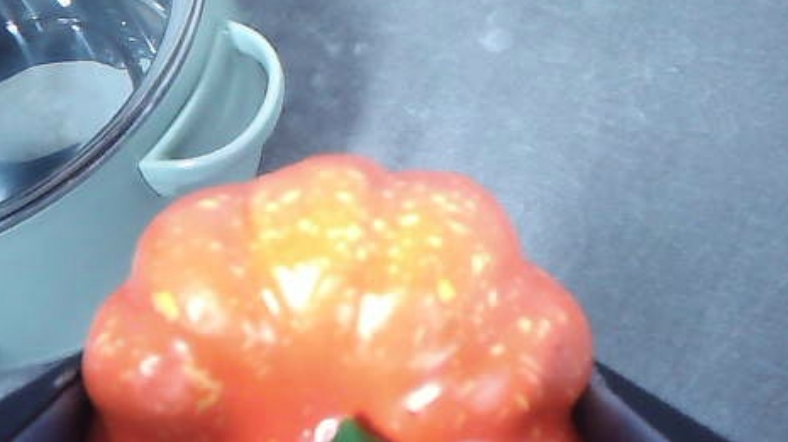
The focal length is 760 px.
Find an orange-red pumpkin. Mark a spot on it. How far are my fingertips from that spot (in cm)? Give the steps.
Where the fingertips would meet: pixel (333, 370), depth ~ 13.4 cm
Orange-red pumpkin: pixel (338, 393), depth ~ 10.4 cm
Forward = object depth - fingertip depth = 10.4 - 13.4 = -3.0 cm
Right of the fingertips ~ 0.1 cm
Down from the fingertips ~ -0.3 cm
Total distance = sqrt(forward**2 + right**2 + down**2) = sqrt((-3.0)**2 + 0.1**2 + (-0.3)**2) = 3.0 cm
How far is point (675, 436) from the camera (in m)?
0.103
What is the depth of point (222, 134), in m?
0.315
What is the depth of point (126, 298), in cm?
11.4
